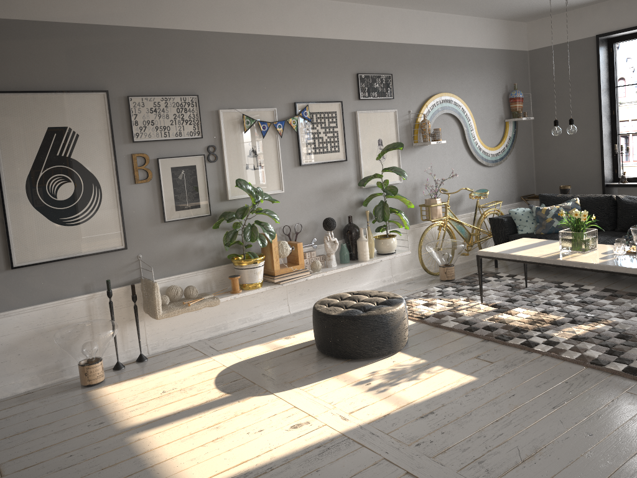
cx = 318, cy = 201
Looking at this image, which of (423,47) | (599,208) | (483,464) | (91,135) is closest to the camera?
(483,464)

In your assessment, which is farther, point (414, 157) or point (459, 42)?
point (459, 42)

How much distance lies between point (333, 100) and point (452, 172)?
170 centimetres

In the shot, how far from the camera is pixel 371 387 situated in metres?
3.49

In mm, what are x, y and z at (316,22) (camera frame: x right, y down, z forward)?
(-15, -1758, 5401)

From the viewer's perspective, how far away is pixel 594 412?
2.94 metres

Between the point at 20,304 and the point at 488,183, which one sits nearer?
the point at 20,304

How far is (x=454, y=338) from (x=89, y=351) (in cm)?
266

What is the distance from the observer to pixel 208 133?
15.6 ft

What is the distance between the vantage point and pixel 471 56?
22.3ft

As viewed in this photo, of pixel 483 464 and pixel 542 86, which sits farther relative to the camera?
pixel 542 86

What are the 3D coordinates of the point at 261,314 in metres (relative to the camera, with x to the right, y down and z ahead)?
(-0.53, 1.05, 5.08)

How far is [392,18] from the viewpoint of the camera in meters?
6.00

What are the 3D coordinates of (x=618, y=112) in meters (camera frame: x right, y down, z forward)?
(3.74, -1.10, 6.88)

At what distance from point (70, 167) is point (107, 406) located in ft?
5.66

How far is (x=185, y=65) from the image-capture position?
181 inches

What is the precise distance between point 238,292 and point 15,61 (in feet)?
7.88

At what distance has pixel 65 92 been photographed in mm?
4035

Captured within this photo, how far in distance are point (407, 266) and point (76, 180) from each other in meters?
3.63

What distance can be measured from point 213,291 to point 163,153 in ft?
4.12

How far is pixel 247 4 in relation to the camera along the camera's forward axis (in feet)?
16.2

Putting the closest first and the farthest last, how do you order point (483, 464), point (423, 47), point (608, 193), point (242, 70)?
point (483, 464) → point (242, 70) → point (423, 47) → point (608, 193)

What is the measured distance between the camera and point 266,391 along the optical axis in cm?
357
